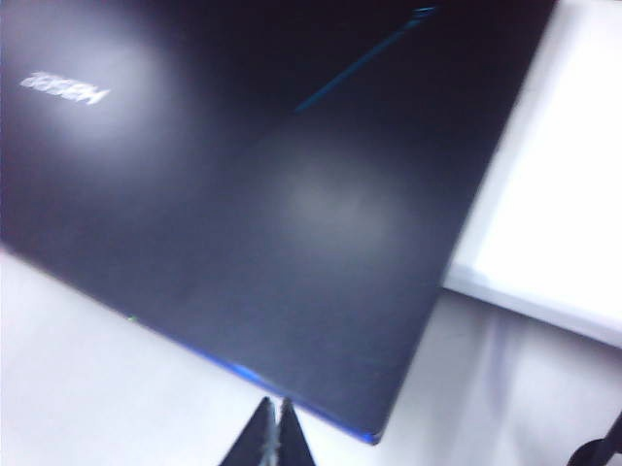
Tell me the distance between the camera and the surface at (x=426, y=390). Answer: Depth: 0.17 m.
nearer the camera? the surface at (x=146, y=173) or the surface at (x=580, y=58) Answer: The closer one is the surface at (x=146, y=173).
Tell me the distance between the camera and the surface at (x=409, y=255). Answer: The camera is 0.13 m from the surface at (x=409, y=255).
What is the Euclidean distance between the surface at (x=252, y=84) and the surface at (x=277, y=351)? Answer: I get 0.11 m.
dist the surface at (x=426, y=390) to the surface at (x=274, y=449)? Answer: About 0.11 m.
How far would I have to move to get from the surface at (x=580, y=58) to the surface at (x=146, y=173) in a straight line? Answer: Around 0.19 m, point to point.
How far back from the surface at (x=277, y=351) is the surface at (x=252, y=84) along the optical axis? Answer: Close to 0.07 m.
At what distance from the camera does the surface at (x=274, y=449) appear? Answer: It's 0.08 m away.
